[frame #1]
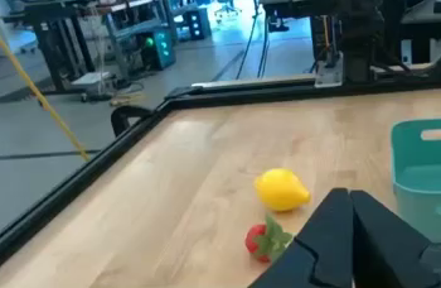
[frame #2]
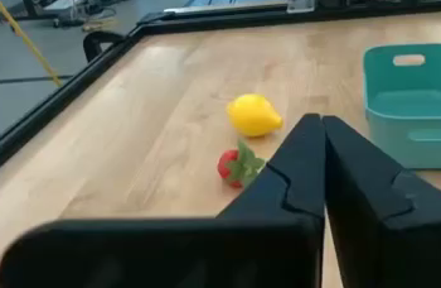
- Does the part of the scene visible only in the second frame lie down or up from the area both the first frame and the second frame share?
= down
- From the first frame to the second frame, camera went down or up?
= down
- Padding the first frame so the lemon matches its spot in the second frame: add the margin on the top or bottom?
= bottom
